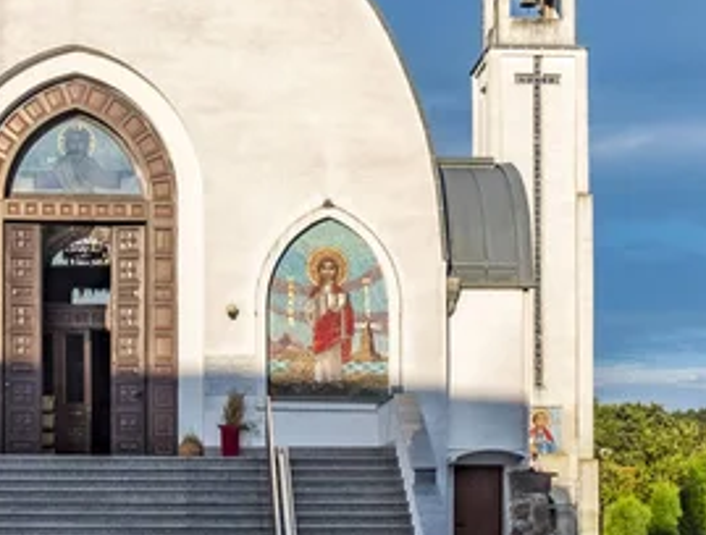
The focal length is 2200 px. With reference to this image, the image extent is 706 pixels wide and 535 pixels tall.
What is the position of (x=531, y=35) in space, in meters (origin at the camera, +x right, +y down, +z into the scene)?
(4.08, -5.31, 50.51)

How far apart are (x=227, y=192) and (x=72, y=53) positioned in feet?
8.80

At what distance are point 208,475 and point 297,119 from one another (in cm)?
530

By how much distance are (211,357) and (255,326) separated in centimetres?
69

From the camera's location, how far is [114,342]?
28321 millimetres

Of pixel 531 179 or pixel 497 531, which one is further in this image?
pixel 531 179

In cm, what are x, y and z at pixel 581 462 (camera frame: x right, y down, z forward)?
(498, 426, 4903)

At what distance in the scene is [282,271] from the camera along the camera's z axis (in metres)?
28.0

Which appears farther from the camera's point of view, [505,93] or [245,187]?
[505,93]

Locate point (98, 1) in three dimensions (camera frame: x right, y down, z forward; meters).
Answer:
(-3.26, -3.42, 28.04)

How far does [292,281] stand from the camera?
2804 cm

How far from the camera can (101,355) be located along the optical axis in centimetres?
2972

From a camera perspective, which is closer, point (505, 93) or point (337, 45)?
point (337, 45)

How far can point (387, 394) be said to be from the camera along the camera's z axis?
27903 millimetres

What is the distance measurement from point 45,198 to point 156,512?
557 cm

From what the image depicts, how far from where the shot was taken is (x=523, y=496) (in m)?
28.8

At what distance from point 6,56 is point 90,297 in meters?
4.57

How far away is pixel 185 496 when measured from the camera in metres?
24.5

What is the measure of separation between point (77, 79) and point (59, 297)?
4.35 meters

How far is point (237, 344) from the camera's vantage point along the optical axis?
2793 cm

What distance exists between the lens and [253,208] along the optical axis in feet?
92.0
